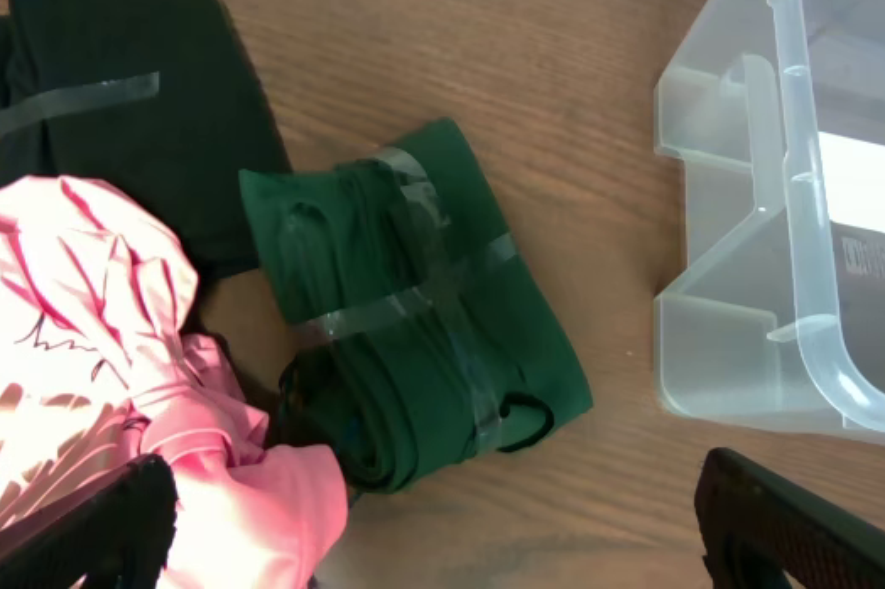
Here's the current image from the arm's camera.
Tell me the sideways distance I'd have to cover to line up with the pink garment located at (46, 378). 15.6 cm to the left
gap between jaw tips and the green cloth located at (377, 400)? 13.9 cm
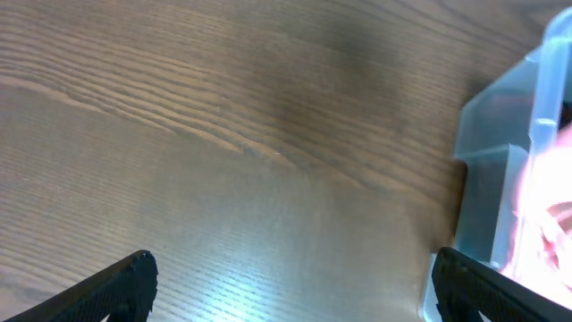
Tell me the sideways distance I'd have to cover to line up with the container located at (511, 120). 16.8 cm to the right
